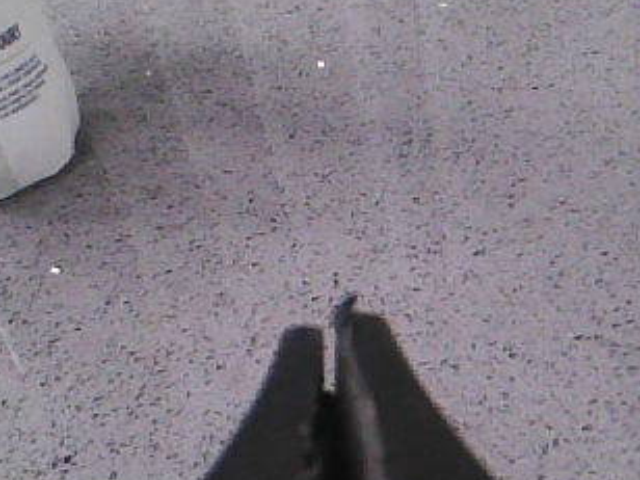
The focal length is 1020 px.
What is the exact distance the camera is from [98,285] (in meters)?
0.39

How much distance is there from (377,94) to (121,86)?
127 mm

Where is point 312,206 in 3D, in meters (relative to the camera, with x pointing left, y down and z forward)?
(0.003, -0.013, 0.407)

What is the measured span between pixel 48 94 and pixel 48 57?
0.050 feet

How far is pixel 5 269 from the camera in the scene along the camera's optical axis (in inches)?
15.93

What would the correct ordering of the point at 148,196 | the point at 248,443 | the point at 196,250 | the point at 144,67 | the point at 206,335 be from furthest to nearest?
the point at 144,67
the point at 148,196
the point at 196,250
the point at 206,335
the point at 248,443

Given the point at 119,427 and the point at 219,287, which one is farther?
the point at 219,287

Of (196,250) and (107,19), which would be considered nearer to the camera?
(196,250)

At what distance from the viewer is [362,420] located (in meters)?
0.09

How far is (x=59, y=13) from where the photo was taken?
0.55 m

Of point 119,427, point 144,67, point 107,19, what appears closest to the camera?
point 119,427

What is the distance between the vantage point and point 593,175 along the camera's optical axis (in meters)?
0.40

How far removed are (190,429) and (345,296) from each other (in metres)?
0.07

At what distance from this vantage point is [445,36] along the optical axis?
18.97 inches

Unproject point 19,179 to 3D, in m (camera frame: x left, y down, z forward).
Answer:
(0.124, -0.025, 0.424)

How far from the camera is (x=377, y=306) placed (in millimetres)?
364

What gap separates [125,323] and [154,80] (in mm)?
156

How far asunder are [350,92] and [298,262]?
0.11 metres

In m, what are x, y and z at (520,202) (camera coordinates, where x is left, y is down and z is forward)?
(-0.077, -0.014, 0.392)

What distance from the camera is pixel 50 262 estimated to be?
40.3 cm

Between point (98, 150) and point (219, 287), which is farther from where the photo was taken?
point (98, 150)

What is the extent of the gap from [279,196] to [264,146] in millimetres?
34

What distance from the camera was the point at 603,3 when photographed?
1.587 feet
